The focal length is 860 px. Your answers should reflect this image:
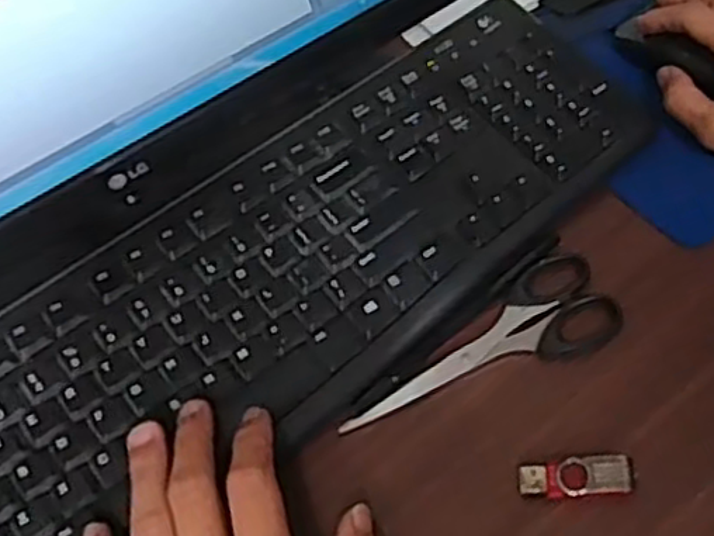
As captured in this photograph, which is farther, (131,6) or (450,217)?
(450,217)

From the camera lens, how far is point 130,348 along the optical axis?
1.559 feet

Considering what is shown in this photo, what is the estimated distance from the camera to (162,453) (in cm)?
42.2

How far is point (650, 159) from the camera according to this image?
0.50 m

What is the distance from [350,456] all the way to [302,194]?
0.15 m

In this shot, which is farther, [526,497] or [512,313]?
[512,313]

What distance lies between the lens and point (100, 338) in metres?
0.48

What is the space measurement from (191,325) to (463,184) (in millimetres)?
164

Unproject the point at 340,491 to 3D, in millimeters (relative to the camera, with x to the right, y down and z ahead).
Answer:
(-4, 106, 437)

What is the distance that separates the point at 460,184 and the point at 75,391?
8.78 inches

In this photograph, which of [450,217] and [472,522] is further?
[450,217]

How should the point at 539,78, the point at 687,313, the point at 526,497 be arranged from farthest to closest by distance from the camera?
the point at 539,78, the point at 687,313, the point at 526,497

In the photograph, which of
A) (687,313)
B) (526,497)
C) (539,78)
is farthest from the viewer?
(539,78)

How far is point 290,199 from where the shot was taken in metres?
0.50

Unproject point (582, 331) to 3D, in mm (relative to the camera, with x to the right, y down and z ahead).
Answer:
(122, 34, 455)

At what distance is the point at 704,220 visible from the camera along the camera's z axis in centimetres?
48.0

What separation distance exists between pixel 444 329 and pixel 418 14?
0.19m

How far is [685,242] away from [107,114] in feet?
1.03

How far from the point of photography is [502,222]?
481 millimetres

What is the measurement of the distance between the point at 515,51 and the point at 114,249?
0.865 feet

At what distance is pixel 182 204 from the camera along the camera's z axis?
510mm

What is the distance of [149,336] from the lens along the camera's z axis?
47.6 centimetres

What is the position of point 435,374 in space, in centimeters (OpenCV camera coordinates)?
(4.3, 5.5, 45.6)
